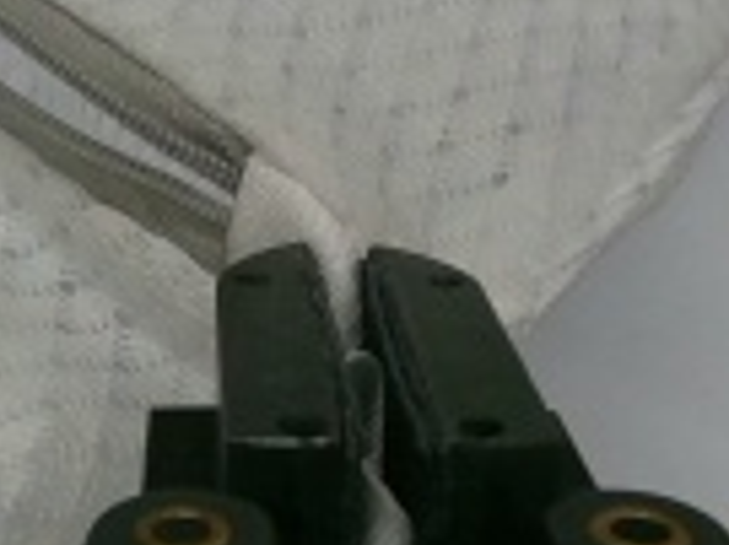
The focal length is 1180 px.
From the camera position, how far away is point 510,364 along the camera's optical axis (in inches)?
3.44

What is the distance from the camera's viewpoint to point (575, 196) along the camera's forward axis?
0.180m

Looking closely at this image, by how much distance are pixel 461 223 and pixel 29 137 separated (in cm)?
6.2

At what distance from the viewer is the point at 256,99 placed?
0.154m

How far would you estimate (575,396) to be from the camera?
0.185 m

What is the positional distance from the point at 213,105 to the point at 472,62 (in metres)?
0.044

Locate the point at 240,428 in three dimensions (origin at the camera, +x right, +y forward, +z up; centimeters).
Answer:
(-0.8, 7.8, -1.0)

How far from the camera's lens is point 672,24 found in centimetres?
21.1

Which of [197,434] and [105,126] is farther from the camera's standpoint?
[105,126]

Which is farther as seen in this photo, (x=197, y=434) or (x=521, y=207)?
(x=521, y=207)

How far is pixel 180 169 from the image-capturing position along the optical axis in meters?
0.157

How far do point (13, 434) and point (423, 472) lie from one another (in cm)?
8.3

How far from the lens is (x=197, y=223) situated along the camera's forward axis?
16.0 centimetres

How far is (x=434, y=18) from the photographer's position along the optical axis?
17.4 centimetres

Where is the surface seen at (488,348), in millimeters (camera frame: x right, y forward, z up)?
(9, 90, -6)

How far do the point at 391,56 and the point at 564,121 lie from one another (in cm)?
3.1

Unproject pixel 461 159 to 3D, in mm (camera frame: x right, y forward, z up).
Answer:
(13, 169, 16)

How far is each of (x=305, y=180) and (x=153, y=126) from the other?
32 mm

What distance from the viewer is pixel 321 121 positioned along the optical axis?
0.158 metres
